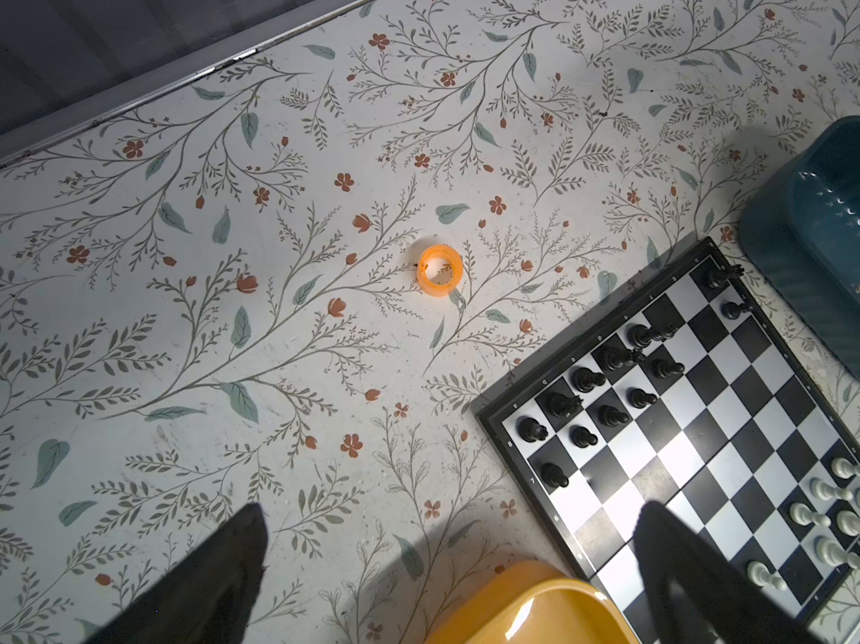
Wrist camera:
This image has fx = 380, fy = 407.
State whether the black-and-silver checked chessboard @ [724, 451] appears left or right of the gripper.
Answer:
right
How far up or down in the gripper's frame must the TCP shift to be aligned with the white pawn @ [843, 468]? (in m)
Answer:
down 0.177
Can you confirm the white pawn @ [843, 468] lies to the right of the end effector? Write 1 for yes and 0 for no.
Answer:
1
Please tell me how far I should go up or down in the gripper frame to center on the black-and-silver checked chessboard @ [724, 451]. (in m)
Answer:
down 0.162
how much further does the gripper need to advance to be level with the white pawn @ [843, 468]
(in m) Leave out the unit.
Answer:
0.171
